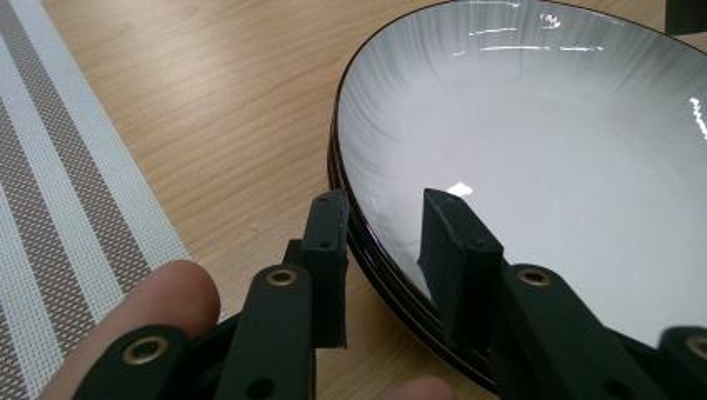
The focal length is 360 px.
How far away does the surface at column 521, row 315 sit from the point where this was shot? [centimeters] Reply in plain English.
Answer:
Along the camera's viewing axis, the surface at column 521, row 315 is 5.9 cm out.
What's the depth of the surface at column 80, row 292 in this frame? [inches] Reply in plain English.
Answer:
The camera sees the surface at column 80, row 292 at a depth of 5.1 in.
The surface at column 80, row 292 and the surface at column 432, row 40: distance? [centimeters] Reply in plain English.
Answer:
A string stretched from the surface at column 80, row 292 to the surface at column 432, row 40 would measure 18.0 cm.
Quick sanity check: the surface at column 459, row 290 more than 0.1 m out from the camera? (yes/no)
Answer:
no
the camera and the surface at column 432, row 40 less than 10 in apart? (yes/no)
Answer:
yes
